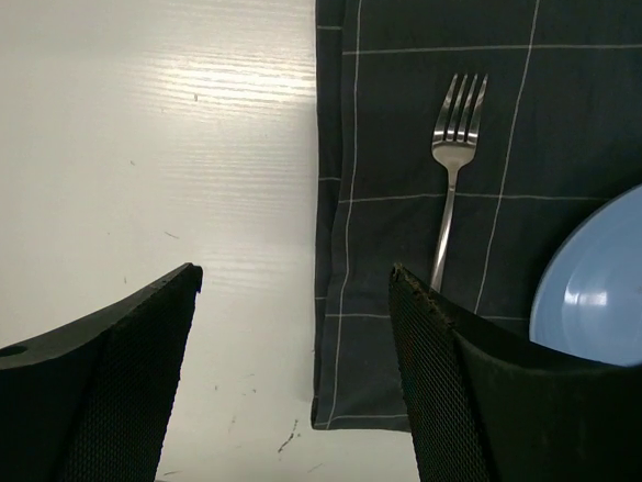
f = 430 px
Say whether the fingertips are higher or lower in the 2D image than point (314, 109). The fingertips are lower in the 2D image.
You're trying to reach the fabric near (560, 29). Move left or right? I'd say right.
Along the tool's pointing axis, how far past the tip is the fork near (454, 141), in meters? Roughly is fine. Around 0.12 m forward.
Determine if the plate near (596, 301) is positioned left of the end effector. No.
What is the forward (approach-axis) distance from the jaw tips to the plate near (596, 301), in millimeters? About 61 mm.
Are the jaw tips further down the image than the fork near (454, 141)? Yes.
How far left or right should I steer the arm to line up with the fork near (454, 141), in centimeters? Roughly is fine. Around 10 cm right.
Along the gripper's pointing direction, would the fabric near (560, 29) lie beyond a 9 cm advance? Yes.
